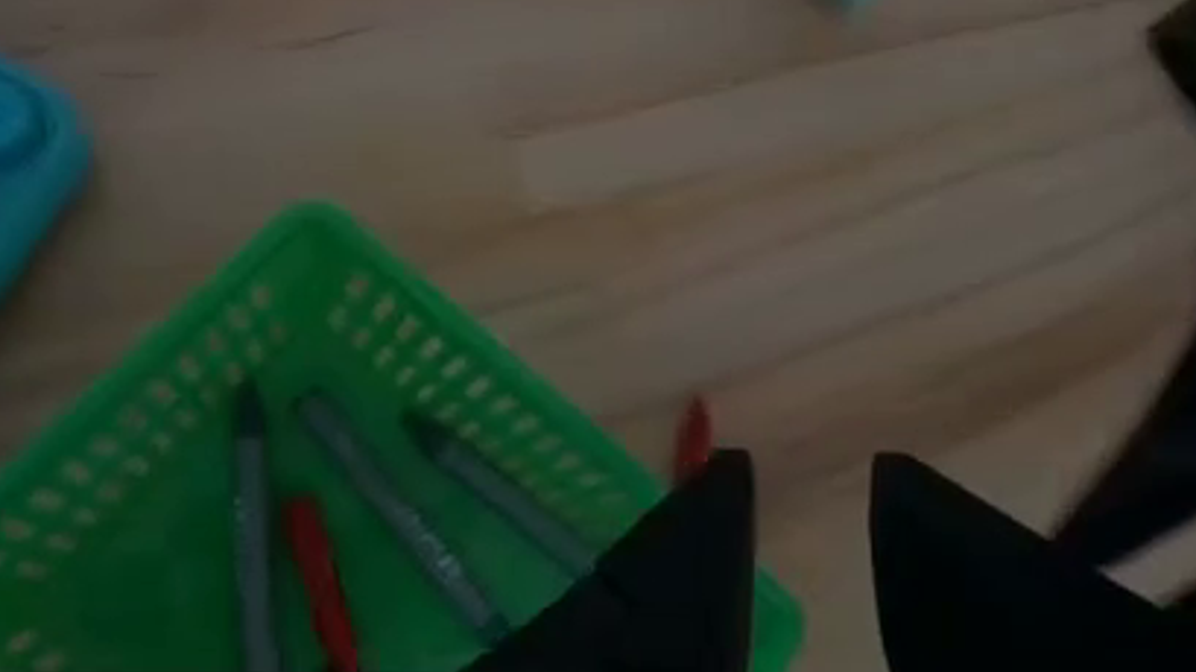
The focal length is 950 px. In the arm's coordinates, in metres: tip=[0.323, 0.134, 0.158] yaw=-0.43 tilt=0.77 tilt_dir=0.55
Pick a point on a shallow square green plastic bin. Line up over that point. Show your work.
Shallow square green plastic bin: pixel (65, 579)
Where the gripper would land: (482, 558)
Gap right in the picture ≈ -0.093 m
Gap up in the picture ≈ -0.006 m
Picture right, in the arm's axes = (cos(yaw), sin(yaw)) = (cos(-0.43), sin(-0.43)) = (0.909, -0.417)
Picture up, in the arm's axes = (-sin(yaw), cos(yaw)) = (0.417, 0.909)
Move = gap right × picture right + gap up × picture up = -0.093 × (0.909, -0.417) + (-0.006) × (0.417, 0.909) = (-0.087, 0.033) m
Goal = tip + move = (0.323, 0.134) + (-0.087, 0.033) = (0.236, 0.167) m
Distance to move = √((-0.087)² + 0.033²) = 0.093 m
Lined up to begin with (within 0.02 m)? 0.093 ≥ 0.02, so no
